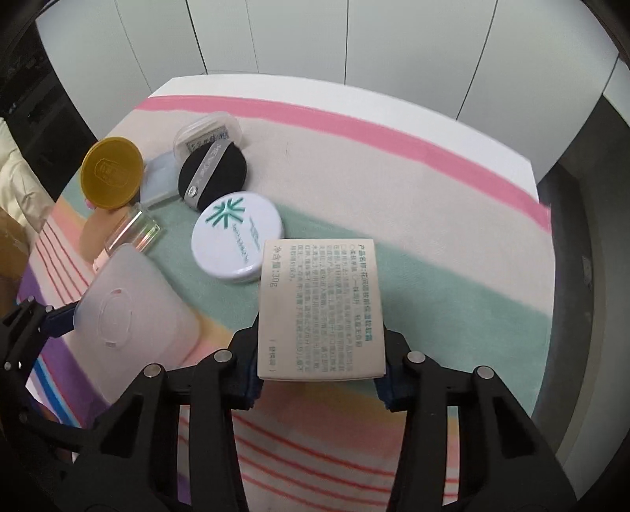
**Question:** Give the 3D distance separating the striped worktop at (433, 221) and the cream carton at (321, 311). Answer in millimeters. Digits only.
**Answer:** 110

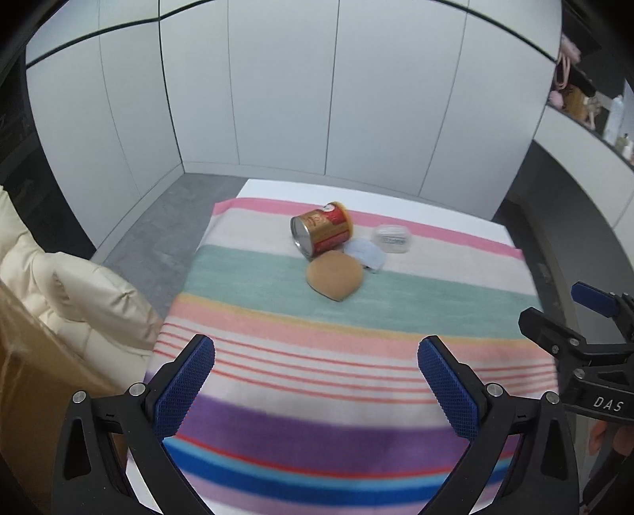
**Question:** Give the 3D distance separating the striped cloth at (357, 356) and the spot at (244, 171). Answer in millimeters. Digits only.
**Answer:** 1219

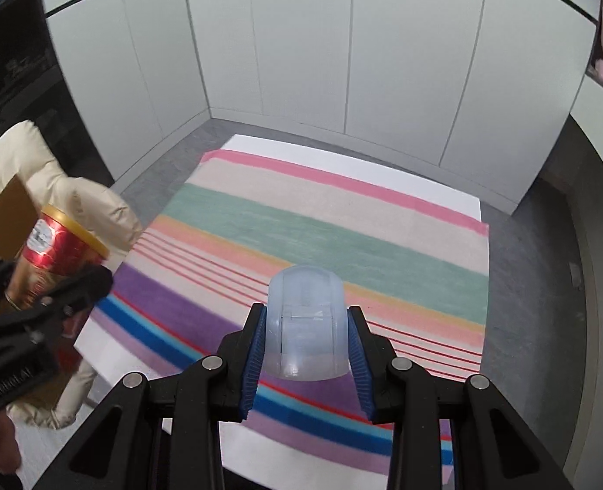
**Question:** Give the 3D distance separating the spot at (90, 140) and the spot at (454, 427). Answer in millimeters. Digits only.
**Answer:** 1235

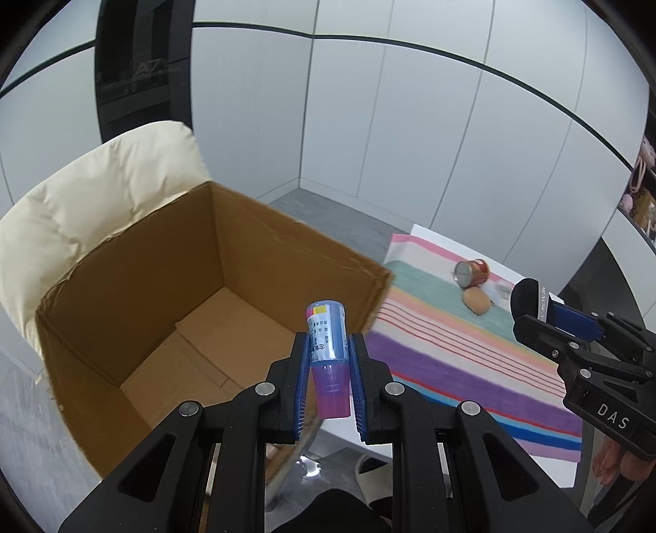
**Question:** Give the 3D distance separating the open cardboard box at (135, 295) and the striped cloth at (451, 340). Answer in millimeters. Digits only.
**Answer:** 488

